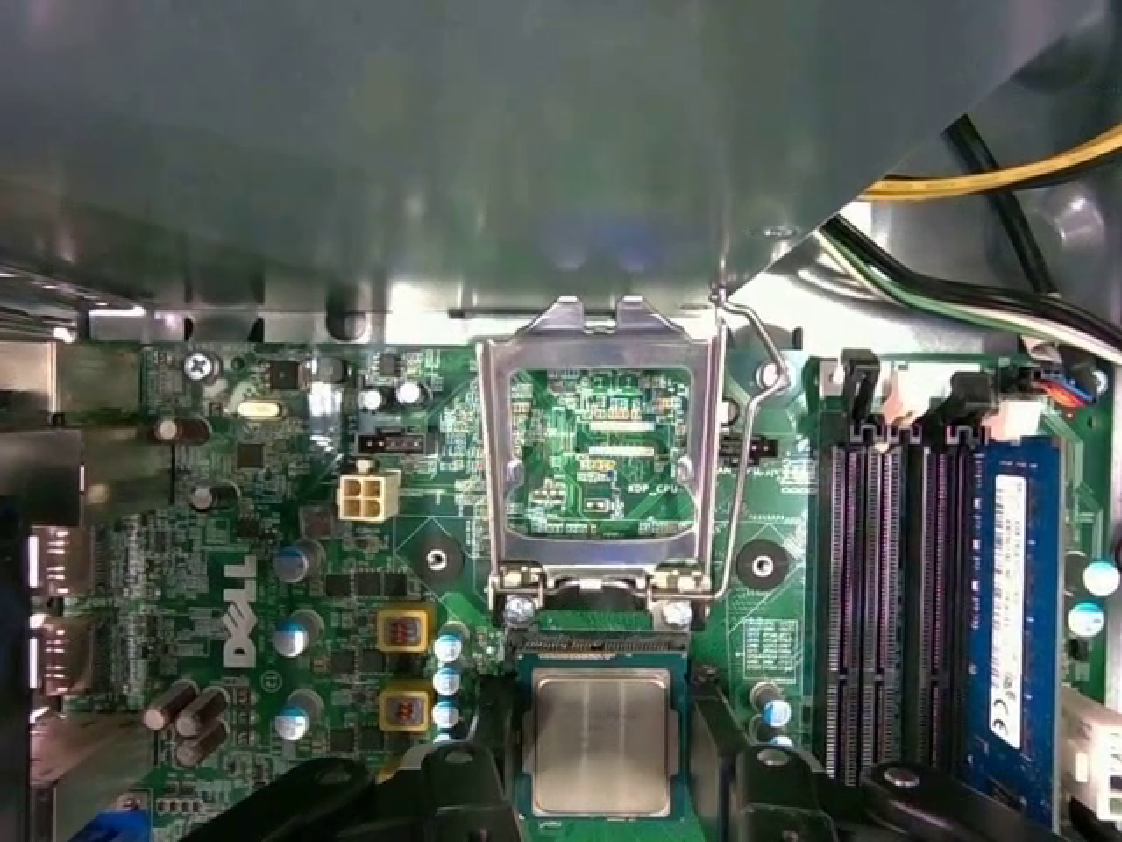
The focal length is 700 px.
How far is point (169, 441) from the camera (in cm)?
15.4
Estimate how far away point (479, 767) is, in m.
0.107
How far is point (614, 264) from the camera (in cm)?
11.4
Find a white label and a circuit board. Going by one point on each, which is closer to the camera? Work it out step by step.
White label: at (1007, 653), depth ≈ 13.8 cm
Circuit board: at (602, 437), depth ≈ 16.0 cm
Depths: 13.8 < 16.0
Closer: white label
